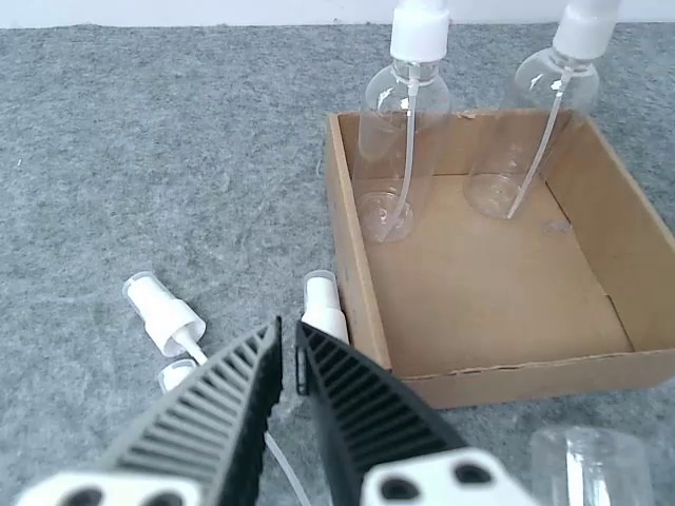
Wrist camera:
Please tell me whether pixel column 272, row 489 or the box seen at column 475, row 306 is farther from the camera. The box seen at column 475, row 306
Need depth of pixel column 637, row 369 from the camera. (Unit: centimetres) 22.2cm
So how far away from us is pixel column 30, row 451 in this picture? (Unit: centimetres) 21.3cm
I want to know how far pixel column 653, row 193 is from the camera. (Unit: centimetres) 34.2cm
